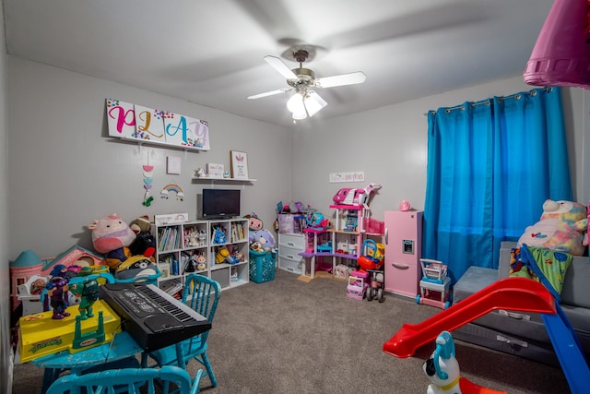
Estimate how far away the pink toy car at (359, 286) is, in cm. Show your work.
Edge pixels: (357, 269), (357, 300)
True size ≈ 36.3 cm
Apparent size = 300 − 269 = 31 px
Focal length ≈ 270 px
Distance = focal length × true size / apparent size = 270 × 36.3 / 31 = 316.2 cm
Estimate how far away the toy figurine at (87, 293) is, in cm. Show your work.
Edge pixels: (86, 273), (86, 319)
True size ≈ 19.6 cm
Apparent size = 319 − 273 = 46 px
Distance = focal length × true size / apparent size = 270 × 19.6 / 46 = 115.0 cm
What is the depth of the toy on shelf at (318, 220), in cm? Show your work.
Edge pixels: (305, 220), (329, 220)
True size ≈ 36.1 cm
Apparent size = 329 − 305 = 24 px
Distance = focal length × true size / apparent size = 270 × 36.1 / 24 = 406.1 cm
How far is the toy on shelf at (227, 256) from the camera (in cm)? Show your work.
Edge pixels: (214, 257), (239, 257)
True size ≈ 33.6 cm
Apparent size = 239 − 214 = 25 px
Distance = focal length × true size / apparent size = 270 × 33.6 / 25 = 362.9 cm
